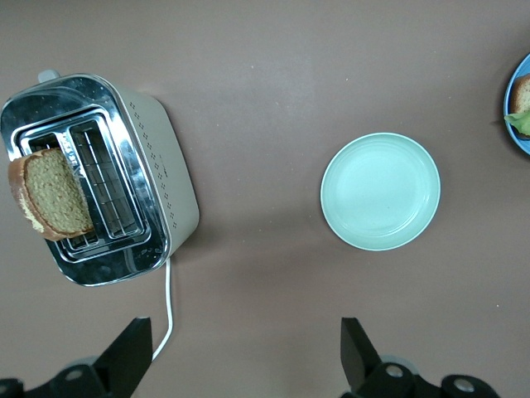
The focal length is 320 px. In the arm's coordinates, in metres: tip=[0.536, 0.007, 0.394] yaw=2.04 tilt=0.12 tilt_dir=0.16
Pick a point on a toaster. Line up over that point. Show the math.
Toaster: at (113, 133)
Going straight down, the gripper lands at: (270, 191)
Gap right in the image ≈ -0.174 m
Gap up in the image ≈ 0.101 m
Image right, in the arm's axes = (cos(yaw), sin(yaw)) = (cos(2.04), sin(2.04)) = (-0.452, 0.892)
Image up, in the arm's axes = (-sin(yaw), cos(yaw)) = (-0.892, -0.452)
Move = gap right · image right + gap up · image up = -0.174 · (-0.452, 0.892) + 0.101 · (-0.892, -0.452) = (-0.011, -0.201) m
New position = tip + move = (0.536, 0.007) + (-0.011, -0.201) = (0.525, -0.194) m
Distance to move = √((-0.011)² + (-0.201)²) = 0.201 m
Lined up before the move (within 0.02 m)? 0.201 ≥ 0.02, so no
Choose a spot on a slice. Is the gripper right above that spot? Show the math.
Slice: at (45, 186)
Going straight down, the gripper lands at: (270, 191)
Gap right in the image ≈ -0.245 m
Gap up in the image ≈ 0.043 m
Image right, in the arm's axes = (cos(yaw), sin(yaw)) = (cos(2.04), sin(2.04)) = (-0.452, 0.892)
Image up, in the arm's axes = (-sin(yaw), cos(yaw)) = (-0.892, -0.452)
Move = gap right · image right + gap up · image up = -0.245 · (-0.452, 0.892) + 0.043 · (-0.892, -0.452) = (0.072, -0.238) m
New position = tip + move = (0.536, 0.007) + (0.072, -0.238) = (0.608, -0.231) m
Distance to move = √(0.072² + (-0.238)²) = 0.249 m
Lined up (within 0.02 m)? 0.249 ≥ 0.02, so no
